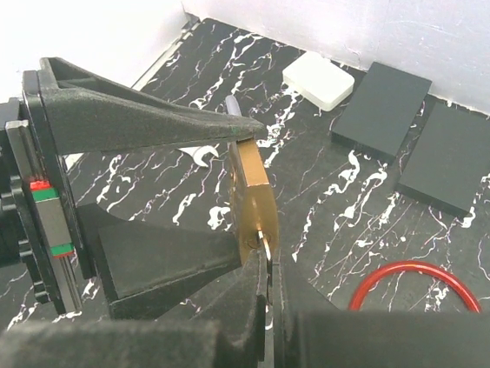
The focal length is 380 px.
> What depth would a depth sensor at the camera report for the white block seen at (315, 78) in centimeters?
61.6
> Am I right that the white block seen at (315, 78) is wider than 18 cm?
No
